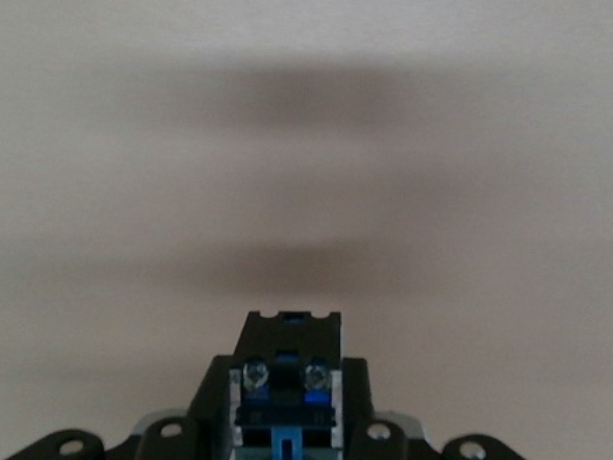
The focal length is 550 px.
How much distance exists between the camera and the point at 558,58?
0.243 meters

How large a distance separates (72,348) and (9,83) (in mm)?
140

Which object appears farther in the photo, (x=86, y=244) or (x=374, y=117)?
(x=86, y=244)

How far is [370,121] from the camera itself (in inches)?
10.05

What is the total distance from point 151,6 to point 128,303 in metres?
0.149

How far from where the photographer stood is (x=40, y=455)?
0.113 m

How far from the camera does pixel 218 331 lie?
294 mm

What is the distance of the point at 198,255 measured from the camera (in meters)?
0.280

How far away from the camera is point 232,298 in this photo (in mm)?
287

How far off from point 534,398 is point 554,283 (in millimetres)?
69

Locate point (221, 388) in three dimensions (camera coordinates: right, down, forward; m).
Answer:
(-0.022, 0.040, 0.143)

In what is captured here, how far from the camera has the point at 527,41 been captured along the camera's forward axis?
9.49 inches

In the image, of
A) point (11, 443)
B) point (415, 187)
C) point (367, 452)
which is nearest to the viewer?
point (367, 452)

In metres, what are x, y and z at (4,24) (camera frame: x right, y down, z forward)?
(-0.138, -0.094, 0.247)

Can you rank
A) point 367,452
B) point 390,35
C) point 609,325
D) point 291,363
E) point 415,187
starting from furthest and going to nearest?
point 609,325 → point 415,187 → point 390,35 → point 291,363 → point 367,452

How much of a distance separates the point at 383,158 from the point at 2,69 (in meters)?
0.184

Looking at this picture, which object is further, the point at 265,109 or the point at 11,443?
the point at 11,443

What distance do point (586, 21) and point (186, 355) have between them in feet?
0.851

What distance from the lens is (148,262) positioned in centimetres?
28.2

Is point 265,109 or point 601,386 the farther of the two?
point 601,386

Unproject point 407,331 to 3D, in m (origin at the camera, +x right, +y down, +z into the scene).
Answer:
(0.053, 0.053, 0.290)

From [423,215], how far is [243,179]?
91mm

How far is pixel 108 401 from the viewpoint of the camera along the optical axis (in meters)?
0.310
